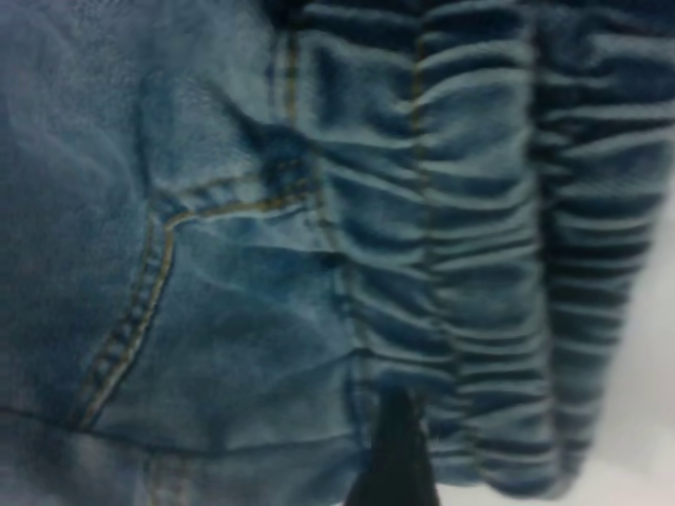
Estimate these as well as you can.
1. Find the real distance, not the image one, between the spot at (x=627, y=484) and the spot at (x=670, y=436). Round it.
2 cm
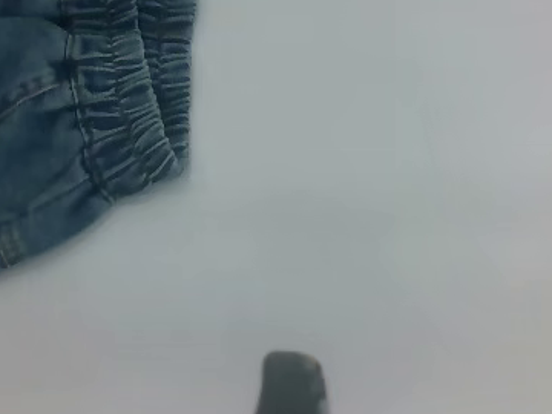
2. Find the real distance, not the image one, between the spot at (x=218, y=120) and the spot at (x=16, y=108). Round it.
11 cm
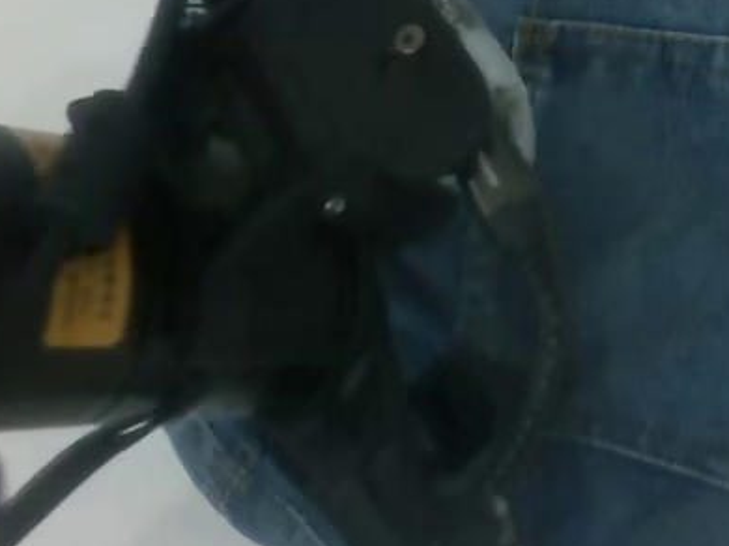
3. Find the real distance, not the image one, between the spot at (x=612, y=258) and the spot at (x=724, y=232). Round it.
3 cm
